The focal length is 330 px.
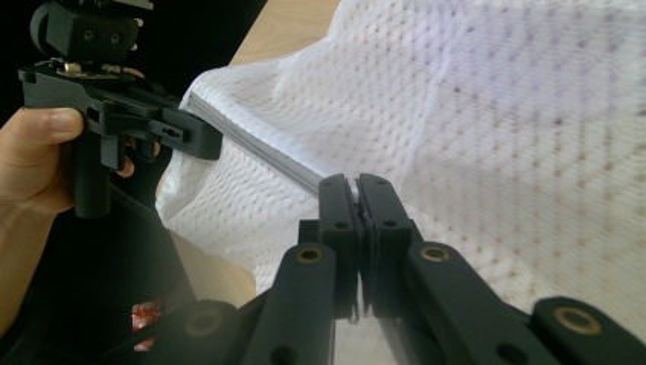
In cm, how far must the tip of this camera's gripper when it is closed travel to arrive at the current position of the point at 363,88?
10.7

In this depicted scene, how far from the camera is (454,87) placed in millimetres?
159

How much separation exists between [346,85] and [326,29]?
0.123 m

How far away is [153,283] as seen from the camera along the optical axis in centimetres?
118.2

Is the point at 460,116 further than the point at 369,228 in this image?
Yes

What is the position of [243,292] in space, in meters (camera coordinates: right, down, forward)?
(-0.058, 0.082, 0.243)

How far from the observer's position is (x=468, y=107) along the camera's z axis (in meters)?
0.153

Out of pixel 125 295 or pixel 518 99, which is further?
pixel 125 295

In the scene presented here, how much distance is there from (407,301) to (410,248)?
0.041 feet

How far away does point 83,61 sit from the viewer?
208 millimetres

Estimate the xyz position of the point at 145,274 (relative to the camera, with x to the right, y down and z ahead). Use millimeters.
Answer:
(-614, 322, 1143)

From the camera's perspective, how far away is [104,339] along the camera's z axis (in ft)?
3.815

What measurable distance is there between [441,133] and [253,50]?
31.3 centimetres

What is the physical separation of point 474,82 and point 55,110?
20.0 centimetres

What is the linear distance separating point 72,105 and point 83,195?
3.15 inches

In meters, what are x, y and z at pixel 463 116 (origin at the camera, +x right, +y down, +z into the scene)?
(0.066, -0.031, 0.154)

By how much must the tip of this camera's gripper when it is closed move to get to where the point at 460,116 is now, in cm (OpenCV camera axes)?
(5.6, -3.7, 4.3)

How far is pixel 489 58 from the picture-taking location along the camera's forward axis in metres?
0.144

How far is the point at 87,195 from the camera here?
0.218m

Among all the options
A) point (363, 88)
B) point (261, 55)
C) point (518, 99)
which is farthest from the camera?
point (261, 55)

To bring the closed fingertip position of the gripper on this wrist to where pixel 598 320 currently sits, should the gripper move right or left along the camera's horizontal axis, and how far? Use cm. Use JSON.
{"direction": "right", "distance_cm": 3.5}

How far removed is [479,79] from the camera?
0.149 metres

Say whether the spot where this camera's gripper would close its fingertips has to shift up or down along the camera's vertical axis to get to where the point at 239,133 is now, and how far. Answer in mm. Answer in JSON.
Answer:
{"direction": "up", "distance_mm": 32}

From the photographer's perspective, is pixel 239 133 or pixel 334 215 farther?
pixel 239 133

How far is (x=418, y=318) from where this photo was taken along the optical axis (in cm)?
6.8

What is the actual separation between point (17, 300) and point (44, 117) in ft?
0.706

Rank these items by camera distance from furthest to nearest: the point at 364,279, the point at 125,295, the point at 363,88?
the point at 125,295 → the point at 363,88 → the point at 364,279
